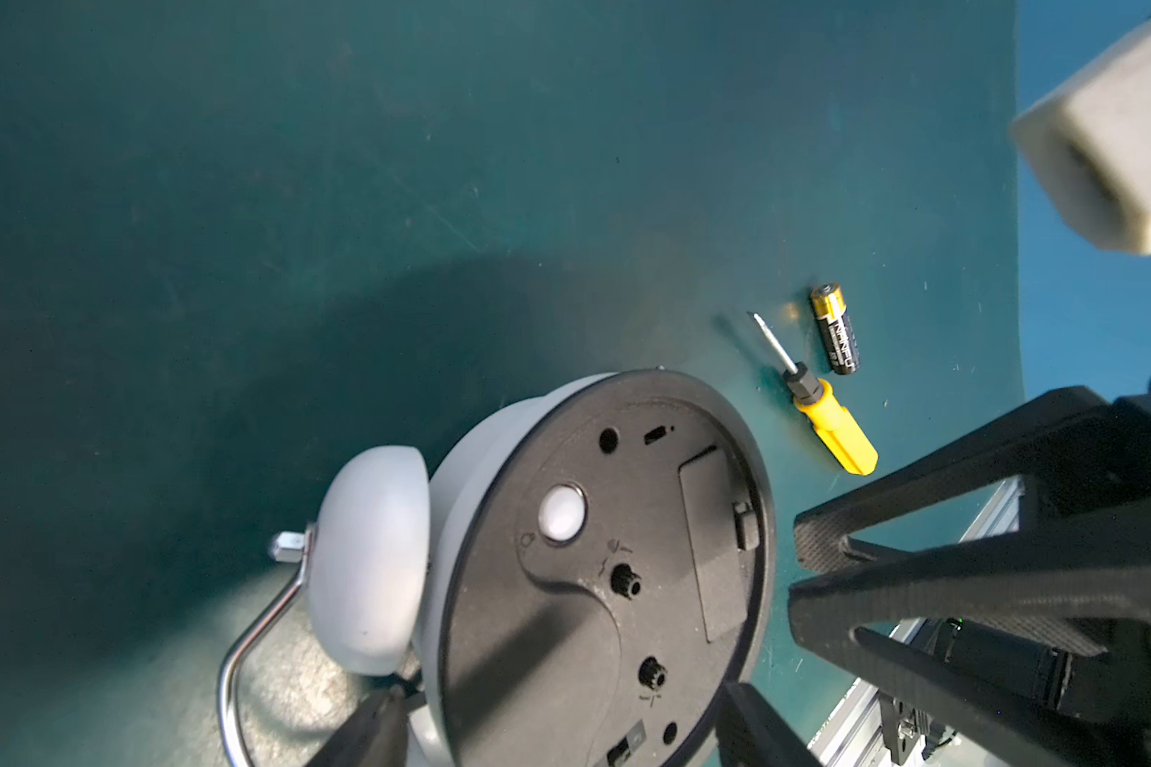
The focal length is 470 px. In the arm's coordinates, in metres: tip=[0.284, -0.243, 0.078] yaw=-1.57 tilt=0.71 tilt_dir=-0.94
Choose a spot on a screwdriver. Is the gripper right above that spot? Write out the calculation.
Screwdriver: pixel (813, 395)
Where the gripper would land: (447, 577)
Gap right in the picture ≈ 0.185 m
Gap up in the picture ≈ 0.051 m
Picture right, in the arm's axes = (cos(yaw), sin(yaw)) = (cos(-1.57), sin(-1.57)) = (0.001, -1.000)
Picture up, in the arm's axes = (-sin(yaw), cos(yaw)) = (1.000, 0.001)
Move = gap right * picture right + gap up * picture up = 0.185 * (0.001, -1.000) + 0.051 * (1.000, 0.001) = (0.051, -0.185) m
Goal = tip + move = (0.284, -0.243) + (0.051, -0.185) = (0.335, -0.428) m
Distance to move = sqrt(0.051^2 + (-0.185)^2) = 0.192 m
Lined up (within 0.02 m)? 0.192 >= 0.02, so no
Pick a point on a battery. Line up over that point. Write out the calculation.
Battery: pixel (827, 297)
Where the gripper would land: (447, 577)
Gap right in the picture ≈ 0.199 m
Gap up in the picture ≈ 0.097 m
Picture right, in the arm's axes = (cos(yaw), sin(yaw)) = (cos(-1.57), sin(-1.57)) = (0.001, -1.000)
Picture up, in the arm's axes = (-sin(yaw), cos(yaw)) = (1.000, 0.001)
Move = gap right * picture right + gap up * picture up = 0.199 * (0.001, -1.000) + 0.097 * (1.000, 0.001) = (0.097, -0.199) m
Goal = tip + move = (0.284, -0.243) + (0.097, -0.199) = (0.381, -0.442) m
Distance to move = sqrt(0.097^2 + (-0.199)^2) = 0.221 m
Lined up to begin with (within 0.02 m)? 0.221 >= 0.02, so no
